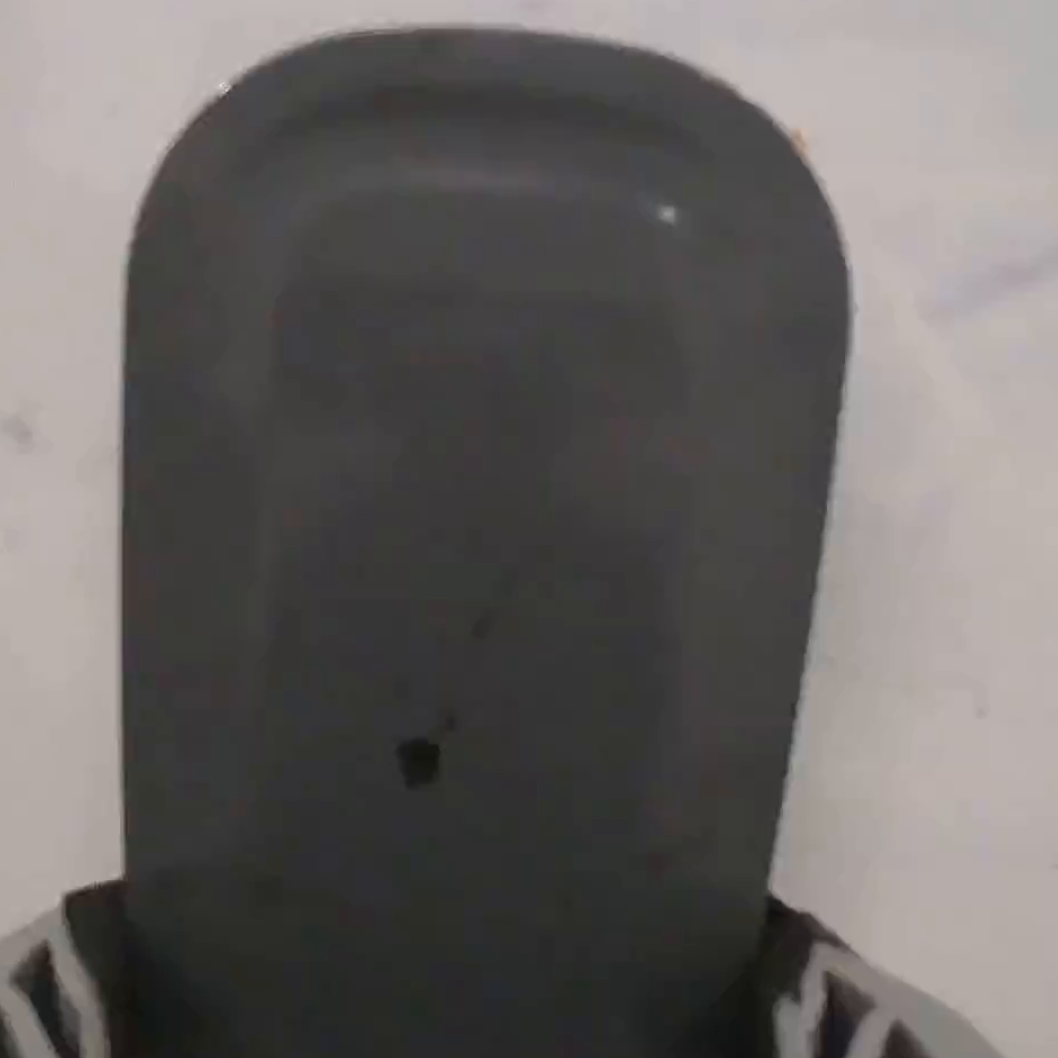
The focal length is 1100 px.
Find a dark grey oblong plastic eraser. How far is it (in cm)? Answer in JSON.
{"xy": [489, 320], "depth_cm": 8.7}
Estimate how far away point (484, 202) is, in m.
0.086
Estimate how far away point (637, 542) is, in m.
0.092
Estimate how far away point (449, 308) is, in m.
0.087
